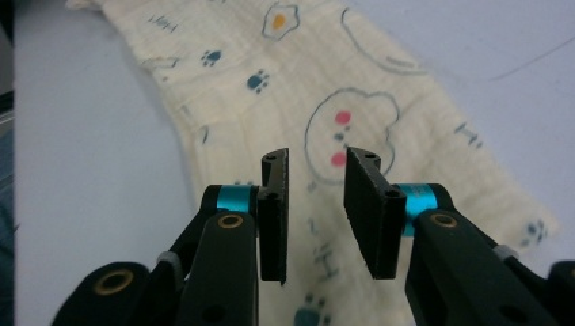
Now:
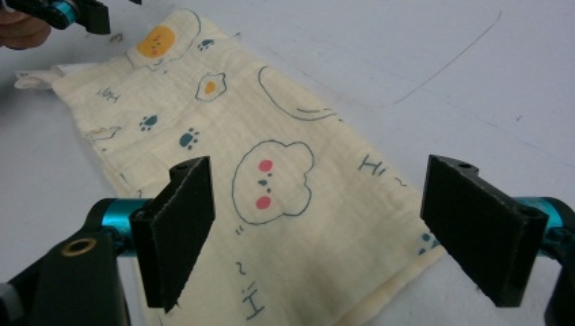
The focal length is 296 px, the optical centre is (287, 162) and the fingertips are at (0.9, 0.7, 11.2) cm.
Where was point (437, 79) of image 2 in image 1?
[546, 60]
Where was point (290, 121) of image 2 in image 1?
[376, 71]
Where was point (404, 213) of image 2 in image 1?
[506, 194]
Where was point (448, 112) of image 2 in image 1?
[555, 99]
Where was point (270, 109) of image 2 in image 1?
[352, 54]
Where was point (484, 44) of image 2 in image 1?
out of view
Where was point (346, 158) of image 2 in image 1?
[441, 116]
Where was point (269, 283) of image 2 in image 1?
[343, 246]
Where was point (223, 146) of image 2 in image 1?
[295, 92]
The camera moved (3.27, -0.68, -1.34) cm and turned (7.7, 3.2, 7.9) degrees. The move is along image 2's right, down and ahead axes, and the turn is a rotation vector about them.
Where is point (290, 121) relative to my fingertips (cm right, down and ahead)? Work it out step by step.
In image 1: (376, 71)
Lens distortion: small
With the camera's turn undone = (376, 71) rotated by (-7.7, -3.2, -7.9) degrees = (346, 104)
Disparity in x = 346 − 290 = 56 px
Pixels from centre = 346 − 287 = 59 px
Depth = (focal length × move right − pixels from centre × move ahead) / disparity = (296 × 3.27 − 59 × (-1.34)) / 56 = (967.92 − (-79.06)) / 56 = 1046.98 / 56 = 18.7 cm
Right of the camera = (x − centre x) × depth / focal length = (290 − 287) × 18.7 / 296 = 0.2 cm
Down from the camera = (y − centre y) × depth / focal length = (121 − 162) × 18.7 / 296 = -2.6 cm
From the fingertips = (right, down, depth) − fingertips = (0.2, -2.6, 18.7) − (0.9, 0.7, 11.2) = (-0.7, -3.3, 7.5) cm
Is that point where the fingertips would close? no
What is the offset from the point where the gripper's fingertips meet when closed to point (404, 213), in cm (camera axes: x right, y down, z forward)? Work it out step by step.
In image 1: (506, 194)
Lens distortion: small
With the camera's turn undone = (506, 194) rotated by (-7.7, -3.2, -7.9) degrees = (490, 204)
Disparity in x = 490 − 404 = 86 px
Pixels from centre = 490 − 287 = 203 px
Depth = (focal length × move right − pixels from centre × move ahead) / disparity = (296 × 3.27 − 203 × (-1.34)) / 86 = (967.92 − (-272.02)) / 86 = 1239.94 / 86 = 14.4 cm
Right of the camera = (x − centre x) × depth / focal length = (404 − 287) × 14.4 / 296 = 5.7 cm
Down from the camera = (y − centre y) × depth / focal length = (213 − 162) × 14.4 / 296 = 2.5 cm
From the fingertips = (right, down, depth) − fingertips = (5.7, 2.5, 14.4) − (0.9, 0.7, 11.2) = (4.8, 1.8, 3.2) cm
Is that point where the fingertips would close? no
